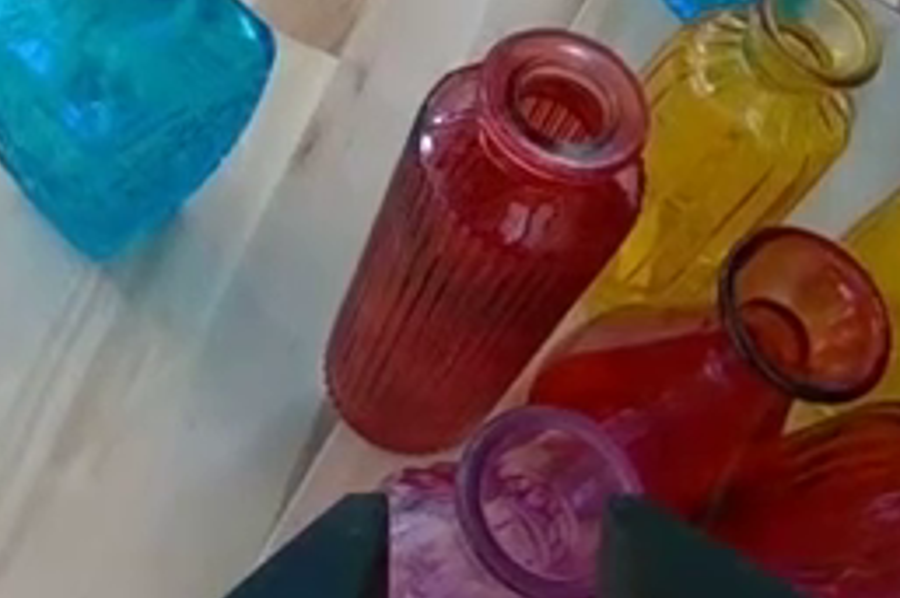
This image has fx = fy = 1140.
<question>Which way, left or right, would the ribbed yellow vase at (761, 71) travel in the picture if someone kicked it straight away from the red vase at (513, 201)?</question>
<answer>right</answer>
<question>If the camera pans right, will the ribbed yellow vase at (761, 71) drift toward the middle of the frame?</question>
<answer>yes</answer>
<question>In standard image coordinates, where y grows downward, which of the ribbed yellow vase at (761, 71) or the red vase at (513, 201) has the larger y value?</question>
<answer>the red vase</answer>
